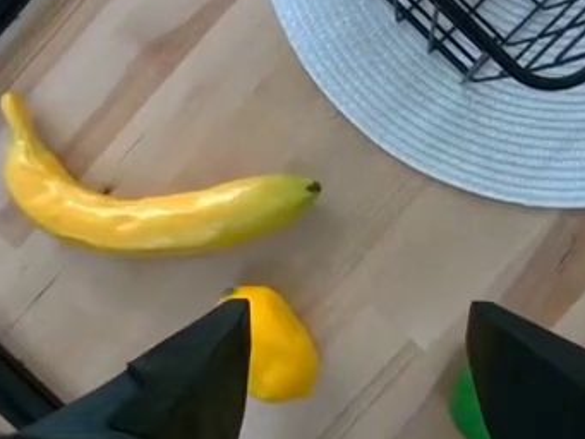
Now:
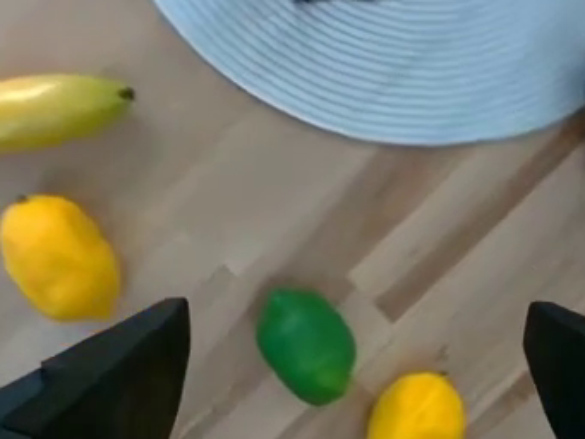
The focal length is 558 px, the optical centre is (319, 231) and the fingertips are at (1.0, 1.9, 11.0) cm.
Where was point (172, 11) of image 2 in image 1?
[346, 106]
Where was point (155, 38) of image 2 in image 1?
[332, 132]
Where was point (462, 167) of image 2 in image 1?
out of view
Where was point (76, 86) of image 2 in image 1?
[270, 185]
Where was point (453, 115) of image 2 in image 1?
out of view
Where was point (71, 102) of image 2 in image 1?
[267, 200]
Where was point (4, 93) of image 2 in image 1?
[211, 198]
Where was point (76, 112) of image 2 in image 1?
[271, 208]
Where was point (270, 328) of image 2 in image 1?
[463, 402]
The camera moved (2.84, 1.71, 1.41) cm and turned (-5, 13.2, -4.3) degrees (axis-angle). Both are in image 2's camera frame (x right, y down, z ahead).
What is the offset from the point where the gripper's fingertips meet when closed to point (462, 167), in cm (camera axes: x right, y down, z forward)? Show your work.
Match in image 1: out of view, so can't triangulate
Depth by eye ≈ 33.8 cm
Right of the camera = (x - centre x) · depth / focal length = (462 - 319) · 33.8 / 558 = 8.7 cm
Down from the camera = (y - centre y) · depth / focal length = (167 - 231) · 33.8 / 558 = -3.9 cm
Offset = (right, down, depth) - fingertips = (8.7, -3.9, 33.8) - (1.0, 1.9, 11.0) = (7.7, -5.8, 22.8) cm
Between the fingers? no
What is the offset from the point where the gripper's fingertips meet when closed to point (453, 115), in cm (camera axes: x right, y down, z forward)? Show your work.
Match in image 1: out of view, so can't triangulate
Depth by eye ≈ 33.2 cm
Right of the camera = (x - centre x) · depth / focal length = (453 - 319) · 33.2 / 558 = 8.0 cm
Down from the camera = (y - centre y) · depth / focal length = (115 - 231) · 33.2 / 558 = -6.9 cm
Offset = (right, down, depth) - fingertips = (8.0, -6.9, 33.2) - (1.0, 1.9, 11.0) = (7.0, -8.8, 22.2) cm
Between the fingers? no
